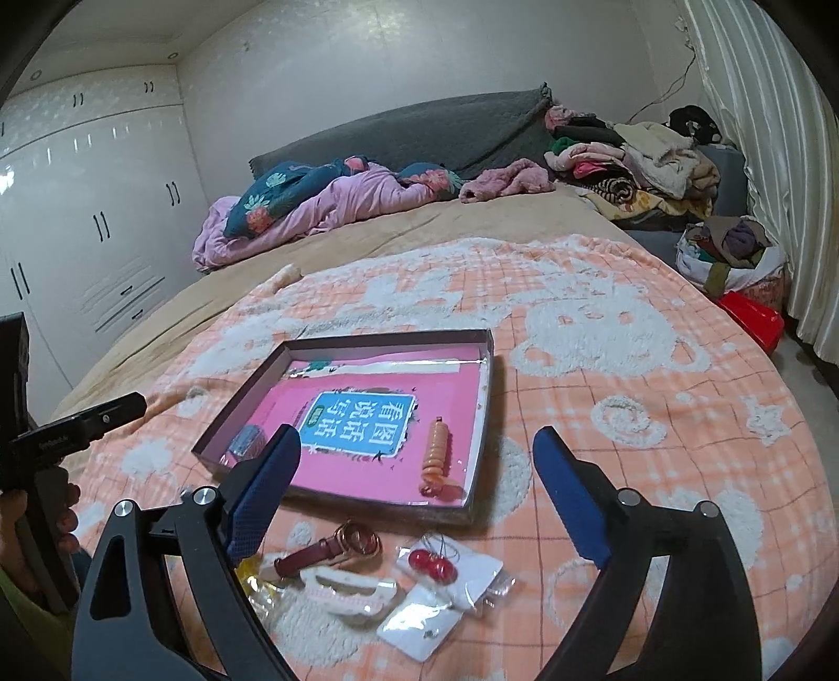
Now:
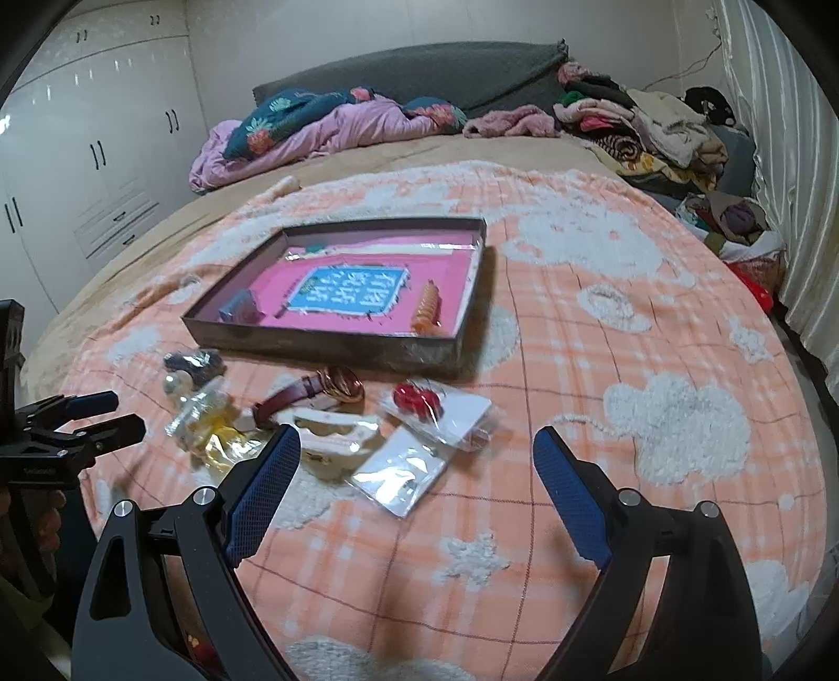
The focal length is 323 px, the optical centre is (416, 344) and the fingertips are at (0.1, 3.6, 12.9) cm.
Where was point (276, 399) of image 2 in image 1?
[297, 557]
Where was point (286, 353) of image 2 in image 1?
[300, 499]
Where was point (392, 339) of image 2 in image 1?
[405, 506]
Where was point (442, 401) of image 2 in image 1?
[456, 564]
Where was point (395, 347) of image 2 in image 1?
[409, 511]
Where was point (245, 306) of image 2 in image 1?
[254, 446]
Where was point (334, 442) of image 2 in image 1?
[357, 603]
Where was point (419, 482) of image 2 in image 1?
[438, 633]
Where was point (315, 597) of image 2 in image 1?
out of view
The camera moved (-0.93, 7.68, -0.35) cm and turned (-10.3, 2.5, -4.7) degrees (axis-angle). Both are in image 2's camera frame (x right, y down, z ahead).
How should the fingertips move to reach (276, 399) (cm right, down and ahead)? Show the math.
Same point in image 1: (297, 557)
Lens distortion: too large to triangulate
Estimated depth ≈ 21.4 cm
Right of the camera ≈ -10.1 cm
Down from the camera ≈ 4.0 cm
From the fingertips = (right, down, depth) − fingertips = (-10.1, 4.0, 21.4) − (0.1, 3.6, 12.9) = (-10.2, 0.4, 8.5) cm
Between the fingers? no
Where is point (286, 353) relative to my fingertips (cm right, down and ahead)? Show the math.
Same point in image 1: (300, 499)
Lens distortion: too large to triangulate
Estimated depth ≈ 27.0 cm
Right of the camera ≈ -11.6 cm
Down from the camera ≈ 0.8 cm
From the fingertips = (right, down, depth) − fingertips = (-11.6, 0.8, 27.0) − (0.1, 3.6, 12.9) = (-11.7, -2.8, 14.1) cm
Between the fingers? no
